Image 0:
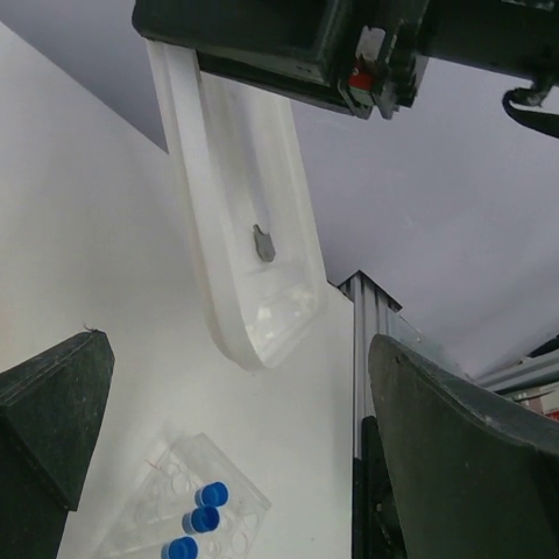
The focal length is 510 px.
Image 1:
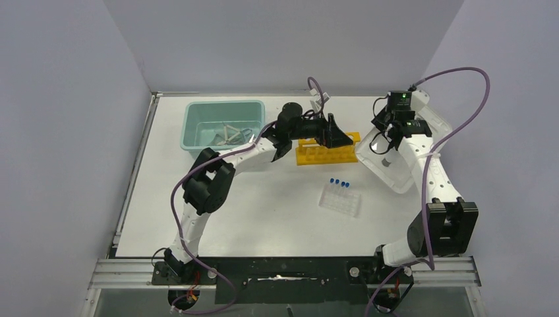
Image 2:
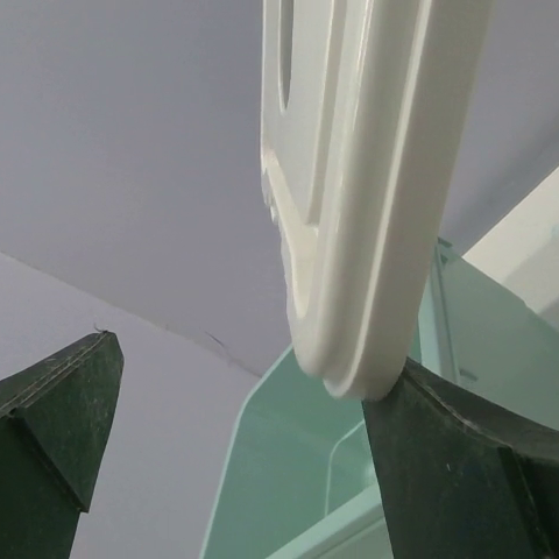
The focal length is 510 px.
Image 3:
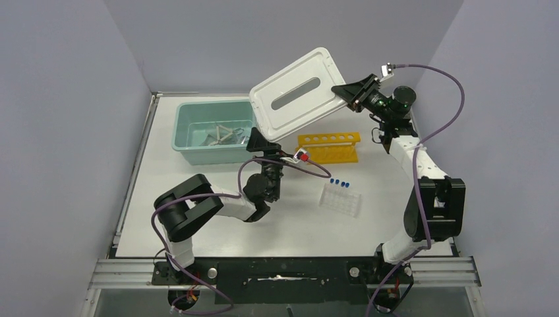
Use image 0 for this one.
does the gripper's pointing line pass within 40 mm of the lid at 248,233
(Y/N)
N
